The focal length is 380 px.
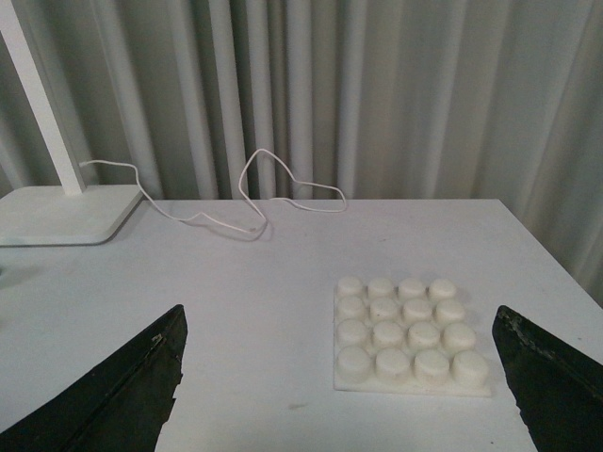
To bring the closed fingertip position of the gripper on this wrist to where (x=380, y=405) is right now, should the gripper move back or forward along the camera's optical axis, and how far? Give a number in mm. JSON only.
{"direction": "forward", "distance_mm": 194}

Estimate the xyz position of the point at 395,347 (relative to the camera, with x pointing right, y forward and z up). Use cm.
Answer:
(8.1, 32.6, -10.3)

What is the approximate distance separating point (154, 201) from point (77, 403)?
0.567 meters

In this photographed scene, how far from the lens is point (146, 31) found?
0.525 metres

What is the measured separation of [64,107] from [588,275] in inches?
34.61

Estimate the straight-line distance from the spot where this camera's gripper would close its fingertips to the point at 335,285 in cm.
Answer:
30.3

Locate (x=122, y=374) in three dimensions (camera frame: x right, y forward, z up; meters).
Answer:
(-0.035, 0.072, -0.028)

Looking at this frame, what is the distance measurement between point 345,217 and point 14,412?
415 millimetres

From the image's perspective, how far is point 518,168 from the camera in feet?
1.972

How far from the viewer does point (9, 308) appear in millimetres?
383

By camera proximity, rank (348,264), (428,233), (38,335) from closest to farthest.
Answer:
(38,335)
(348,264)
(428,233)

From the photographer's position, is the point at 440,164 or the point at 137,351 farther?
the point at 440,164

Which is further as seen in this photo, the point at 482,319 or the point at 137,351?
the point at 482,319

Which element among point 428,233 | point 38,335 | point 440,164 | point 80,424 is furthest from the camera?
point 440,164

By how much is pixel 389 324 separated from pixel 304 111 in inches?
13.35

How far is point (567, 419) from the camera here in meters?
0.076

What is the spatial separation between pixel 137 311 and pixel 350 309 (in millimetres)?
216

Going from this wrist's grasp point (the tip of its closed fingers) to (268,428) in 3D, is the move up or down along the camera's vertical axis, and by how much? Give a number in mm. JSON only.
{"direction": "down", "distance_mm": 126}

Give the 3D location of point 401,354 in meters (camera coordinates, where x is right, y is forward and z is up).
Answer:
(0.083, 0.310, -0.103)

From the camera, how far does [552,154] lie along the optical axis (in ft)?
1.901

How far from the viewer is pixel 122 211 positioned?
530mm

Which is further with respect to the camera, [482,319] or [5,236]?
[5,236]

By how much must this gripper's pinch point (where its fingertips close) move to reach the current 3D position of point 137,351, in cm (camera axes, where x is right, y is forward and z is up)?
(-4.3, -2.2, -0.3)

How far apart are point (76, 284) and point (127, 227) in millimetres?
127

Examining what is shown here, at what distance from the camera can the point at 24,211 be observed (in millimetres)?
534

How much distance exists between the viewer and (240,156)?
0.580 meters

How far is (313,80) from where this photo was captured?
54.0 cm
